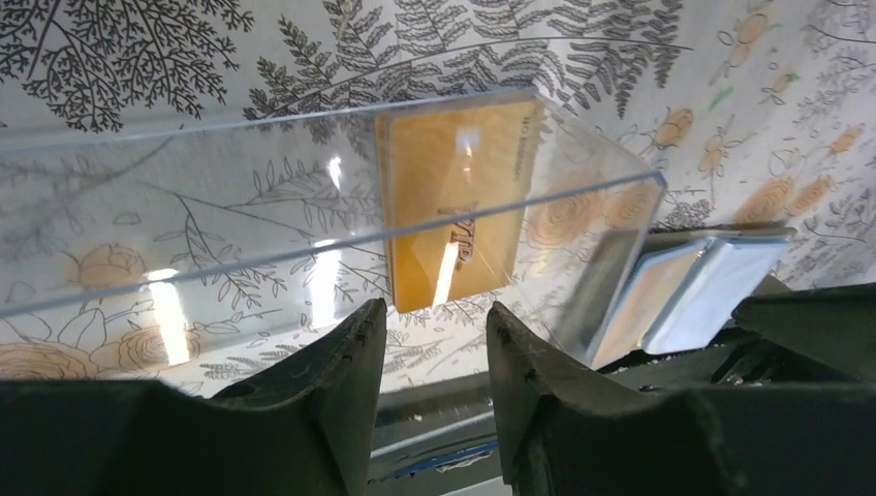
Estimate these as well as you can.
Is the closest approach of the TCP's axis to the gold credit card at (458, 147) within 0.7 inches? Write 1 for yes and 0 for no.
0
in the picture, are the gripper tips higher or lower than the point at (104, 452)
higher
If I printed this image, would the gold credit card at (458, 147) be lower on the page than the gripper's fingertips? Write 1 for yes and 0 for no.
0
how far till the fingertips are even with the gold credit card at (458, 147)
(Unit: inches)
1.8
